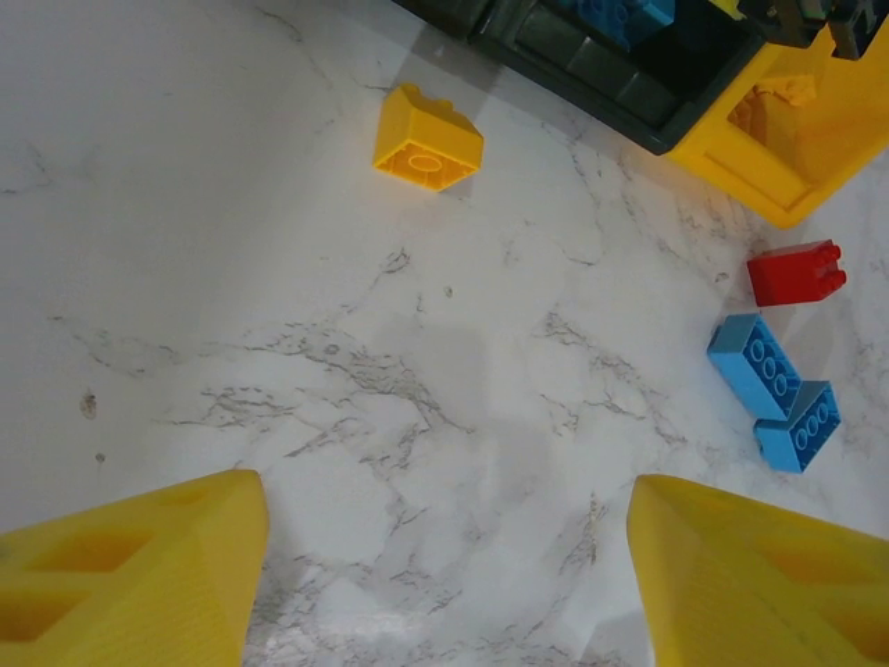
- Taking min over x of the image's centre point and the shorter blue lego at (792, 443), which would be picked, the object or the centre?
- The centre.
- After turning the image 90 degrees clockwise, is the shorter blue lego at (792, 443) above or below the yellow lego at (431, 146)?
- Below.
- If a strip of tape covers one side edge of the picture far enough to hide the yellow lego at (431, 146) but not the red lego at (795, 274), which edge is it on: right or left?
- Left.
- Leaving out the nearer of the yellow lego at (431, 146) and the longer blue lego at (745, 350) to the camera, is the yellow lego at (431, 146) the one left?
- No.
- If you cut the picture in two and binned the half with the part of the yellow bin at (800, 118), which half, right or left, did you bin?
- Right.
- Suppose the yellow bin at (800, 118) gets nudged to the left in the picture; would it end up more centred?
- Yes.
